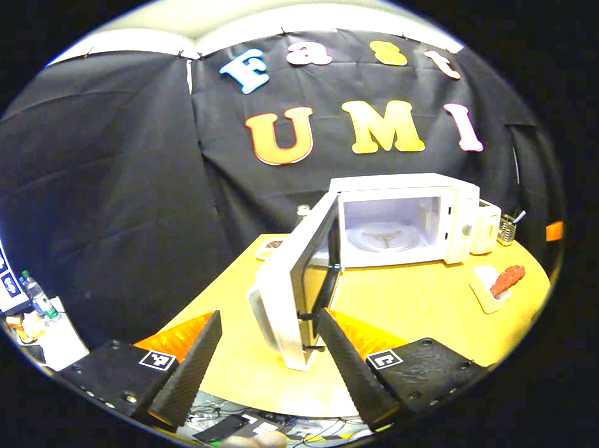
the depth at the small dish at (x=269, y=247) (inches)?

The image puts the small dish at (x=269, y=247) at a depth of 27.8 inches.

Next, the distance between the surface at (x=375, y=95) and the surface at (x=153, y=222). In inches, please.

Going straight from the surface at (x=375, y=95) to the surface at (x=153, y=222) covers 46.2 inches.

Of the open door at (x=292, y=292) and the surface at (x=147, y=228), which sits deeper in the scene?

In this photo, of the open door at (x=292, y=292) and the surface at (x=147, y=228), the more distant one is the surface at (x=147, y=228).

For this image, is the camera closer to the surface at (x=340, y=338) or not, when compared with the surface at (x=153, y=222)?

yes

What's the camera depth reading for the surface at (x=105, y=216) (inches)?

The camera sees the surface at (x=105, y=216) at a depth of 19.4 inches.

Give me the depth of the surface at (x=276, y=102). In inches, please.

Measured from the camera, the surface at (x=276, y=102) is 29.5 inches away.

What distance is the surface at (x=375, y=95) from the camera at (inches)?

From the lens, the surface at (x=375, y=95) is about 27.0 inches away.

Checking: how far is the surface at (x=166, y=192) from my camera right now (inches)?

The depth at the surface at (x=166, y=192) is 27.5 inches.

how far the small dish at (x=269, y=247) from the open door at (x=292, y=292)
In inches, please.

From the small dish at (x=269, y=247) to the open door at (x=292, y=292) it is 21.4 inches.

